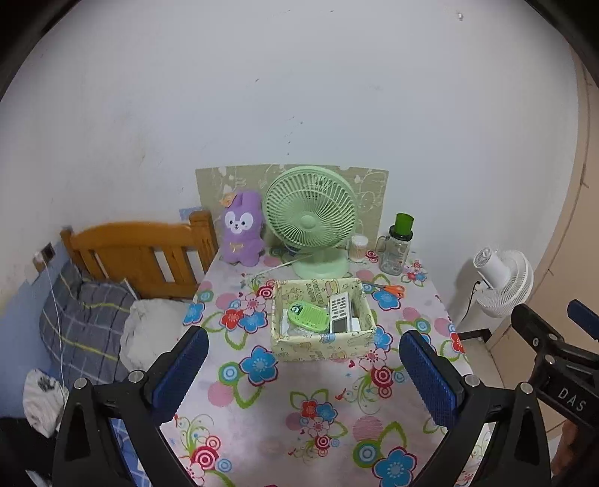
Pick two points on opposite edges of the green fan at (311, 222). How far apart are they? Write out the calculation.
True size ≈ 21.3 cm
Endpoints: (266, 222), (355, 222)
Apparent size = 355 − 266 = 89 px
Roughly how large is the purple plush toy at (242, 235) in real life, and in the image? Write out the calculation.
True size ≈ 22.7 cm
Endpoints: (241, 263), (246, 191)
Apparent size = √((246 − 241)² + (263 − 191)²) = 72 px
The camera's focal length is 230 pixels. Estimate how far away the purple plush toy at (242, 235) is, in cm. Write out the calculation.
Distance from the camera = focal length × true size ÷ apparent size = 230 × 22.7 ÷ 72 = 72.5 cm
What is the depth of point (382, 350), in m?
0.479
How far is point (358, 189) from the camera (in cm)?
68.3
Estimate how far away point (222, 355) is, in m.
0.467
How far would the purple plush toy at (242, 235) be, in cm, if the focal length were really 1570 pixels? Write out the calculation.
Distance from the camera = focal length × true size ÷ apparent size = 1570 × 22.7 ÷ 72 = 495.0 cm
